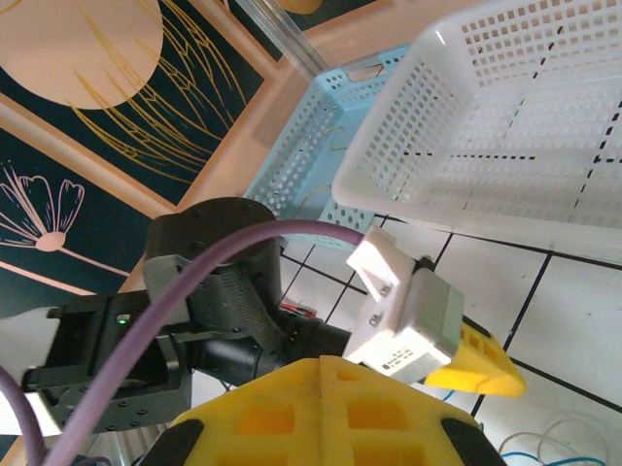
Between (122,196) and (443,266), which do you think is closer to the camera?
(443,266)

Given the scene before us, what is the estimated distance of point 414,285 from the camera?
0.174 m

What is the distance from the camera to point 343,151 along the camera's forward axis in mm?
629

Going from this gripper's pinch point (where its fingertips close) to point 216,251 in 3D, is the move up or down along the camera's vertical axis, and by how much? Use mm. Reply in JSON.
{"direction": "up", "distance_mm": 28}

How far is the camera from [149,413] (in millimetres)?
215

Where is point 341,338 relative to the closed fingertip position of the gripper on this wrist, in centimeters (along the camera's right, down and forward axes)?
(1.7, 2.7, 13.8)

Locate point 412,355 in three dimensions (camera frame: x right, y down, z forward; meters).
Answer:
(0.043, 0.050, 0.160)

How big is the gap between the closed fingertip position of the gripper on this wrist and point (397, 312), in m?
0.082

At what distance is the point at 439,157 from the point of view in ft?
1.538

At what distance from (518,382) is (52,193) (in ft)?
2.207

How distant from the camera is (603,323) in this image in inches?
11.07

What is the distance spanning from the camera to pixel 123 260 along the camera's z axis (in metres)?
0.689

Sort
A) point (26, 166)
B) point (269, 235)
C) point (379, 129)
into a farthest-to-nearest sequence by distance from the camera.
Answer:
point (26, 166), point (379, 129), point (269, 235)

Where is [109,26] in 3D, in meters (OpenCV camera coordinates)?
(-0.320, -0.334, 0.603)

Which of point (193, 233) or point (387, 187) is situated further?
point (387, 187)

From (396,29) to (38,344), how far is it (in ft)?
2.056

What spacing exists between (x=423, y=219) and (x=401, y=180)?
0.507 feet

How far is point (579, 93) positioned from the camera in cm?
38.9

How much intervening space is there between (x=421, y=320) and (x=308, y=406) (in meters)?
0.099

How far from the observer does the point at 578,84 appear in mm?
393

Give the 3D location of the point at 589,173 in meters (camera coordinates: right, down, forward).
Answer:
(0.252, -0.058, 0.344)

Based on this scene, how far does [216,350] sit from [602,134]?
15.16 inches

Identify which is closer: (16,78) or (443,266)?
(443,266)

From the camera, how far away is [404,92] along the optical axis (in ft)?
1.464

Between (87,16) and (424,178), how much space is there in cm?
56.4

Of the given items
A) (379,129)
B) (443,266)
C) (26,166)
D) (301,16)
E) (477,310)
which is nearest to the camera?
(477,310)

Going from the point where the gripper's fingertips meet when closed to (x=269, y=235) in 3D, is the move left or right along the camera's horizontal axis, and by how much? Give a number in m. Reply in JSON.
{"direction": "left", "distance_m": 0.020}
